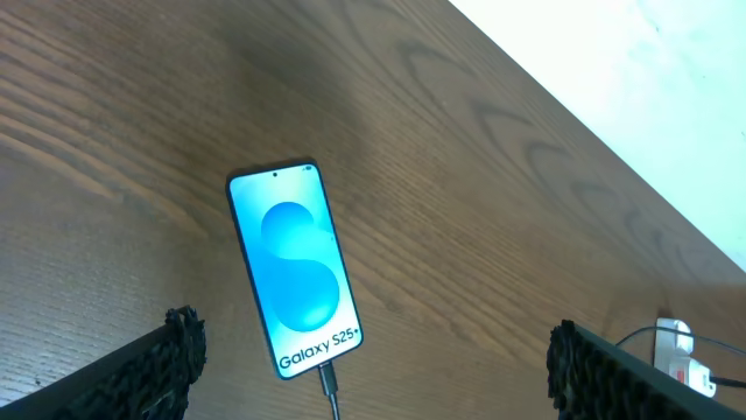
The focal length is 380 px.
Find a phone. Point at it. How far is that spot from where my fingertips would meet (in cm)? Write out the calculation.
Where the fingertips would meet: at (372, 344), depth ≈ 9.5 cm
Phone: at (281, 210), depth ≈ 29.3 cm
Forward = object depth − fingertip depth = 29.3 − 9.5 = 19.8 cm
Right of the fingertips ≈ -7.2 cm
Down from the fingertips ≈ -3.4 cm
Straight-line distance = √(forward² + right² + down²) = √(19.8² + (-7.2)² + (-3.4)²) = 21.3 cm
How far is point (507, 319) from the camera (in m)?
0.418
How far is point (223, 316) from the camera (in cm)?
27.0
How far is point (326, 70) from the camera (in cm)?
34.0
